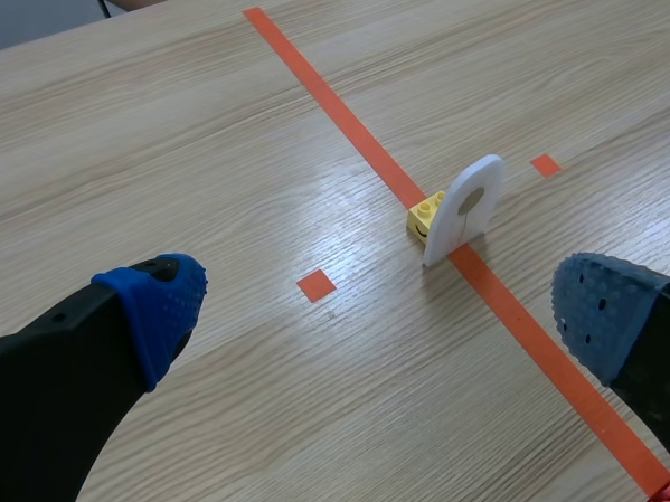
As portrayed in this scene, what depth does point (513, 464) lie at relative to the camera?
9.58 inches

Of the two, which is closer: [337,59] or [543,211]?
[543,211]

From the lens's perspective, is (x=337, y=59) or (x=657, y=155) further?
(x=337, y=59)

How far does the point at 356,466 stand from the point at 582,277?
19.3 cm

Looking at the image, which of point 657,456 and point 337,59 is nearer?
point 657,456

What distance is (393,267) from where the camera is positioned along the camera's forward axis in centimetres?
30.8

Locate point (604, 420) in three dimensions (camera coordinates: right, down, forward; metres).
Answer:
(0.160, 0.101, 0.254)

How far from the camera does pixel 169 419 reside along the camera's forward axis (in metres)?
0.26

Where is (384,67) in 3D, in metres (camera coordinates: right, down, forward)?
(0.047, -0.175, 0.417)

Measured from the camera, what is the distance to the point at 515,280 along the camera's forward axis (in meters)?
0.30

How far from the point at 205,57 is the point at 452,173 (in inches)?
10.40

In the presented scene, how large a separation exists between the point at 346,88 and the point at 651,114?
275 mm

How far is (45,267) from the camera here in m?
0.31

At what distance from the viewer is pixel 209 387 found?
26.9cm

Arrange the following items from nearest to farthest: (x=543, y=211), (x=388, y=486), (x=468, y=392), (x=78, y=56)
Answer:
(x=388, y=486) → (x=468, y=392) → (x=543, y=211) → (x=78, y=56)

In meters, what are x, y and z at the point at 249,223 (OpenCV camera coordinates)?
(-0.063, -0.021, 0.329)

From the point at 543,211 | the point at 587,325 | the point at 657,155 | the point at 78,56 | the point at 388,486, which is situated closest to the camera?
the point at 587,325

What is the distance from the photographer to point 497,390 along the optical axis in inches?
10.41

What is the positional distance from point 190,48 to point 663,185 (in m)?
0.44

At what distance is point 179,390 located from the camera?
268mm

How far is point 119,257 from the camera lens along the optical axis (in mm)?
316

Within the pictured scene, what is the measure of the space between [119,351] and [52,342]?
16 mm

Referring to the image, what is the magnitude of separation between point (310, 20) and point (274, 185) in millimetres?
218
